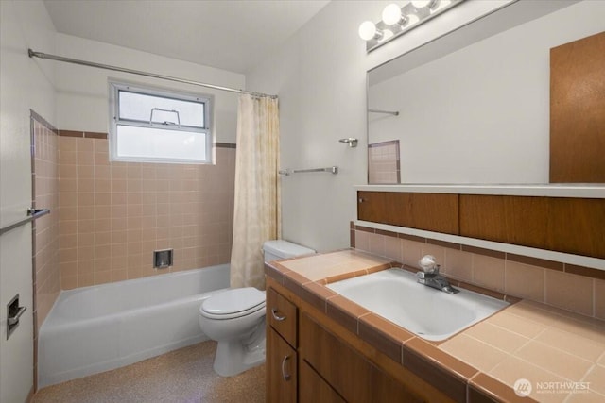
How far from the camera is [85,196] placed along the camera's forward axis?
2.33 metres

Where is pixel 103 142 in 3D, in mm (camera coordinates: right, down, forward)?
(-1729, -509, 2396)

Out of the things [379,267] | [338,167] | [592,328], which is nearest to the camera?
[592,328]

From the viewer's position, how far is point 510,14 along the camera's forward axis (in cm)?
100

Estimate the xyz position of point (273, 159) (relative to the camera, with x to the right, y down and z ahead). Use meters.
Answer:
(-0.26, -0.37, 2.45)

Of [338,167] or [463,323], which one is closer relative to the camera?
[463,323]

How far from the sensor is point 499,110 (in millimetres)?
1006

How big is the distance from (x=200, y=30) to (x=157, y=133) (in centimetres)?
107

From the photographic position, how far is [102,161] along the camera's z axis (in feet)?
7.87

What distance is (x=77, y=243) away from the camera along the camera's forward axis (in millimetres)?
2309

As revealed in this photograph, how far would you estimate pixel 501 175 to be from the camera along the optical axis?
100cm

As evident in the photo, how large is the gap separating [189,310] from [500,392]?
6.87ft

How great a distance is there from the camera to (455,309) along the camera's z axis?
3.19 feet

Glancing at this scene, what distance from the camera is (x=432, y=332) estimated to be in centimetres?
101

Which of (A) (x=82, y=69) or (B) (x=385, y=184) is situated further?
(A) (x=82, y=69)

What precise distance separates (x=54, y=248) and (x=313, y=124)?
2.18 m

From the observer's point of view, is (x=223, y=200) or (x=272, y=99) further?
(x=223, y=200)

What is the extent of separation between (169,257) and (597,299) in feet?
9.44

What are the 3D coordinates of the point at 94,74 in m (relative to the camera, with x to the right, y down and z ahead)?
(-1.77, -1.08, 2.34)

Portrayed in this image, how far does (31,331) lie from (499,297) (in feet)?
7.79

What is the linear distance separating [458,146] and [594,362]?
0.79m

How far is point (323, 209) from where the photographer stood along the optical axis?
1.95 meters

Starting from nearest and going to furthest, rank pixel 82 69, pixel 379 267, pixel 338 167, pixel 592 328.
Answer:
pixel 592 328 < pixel 379 267 < pixel 338 167 < pixel 82 69
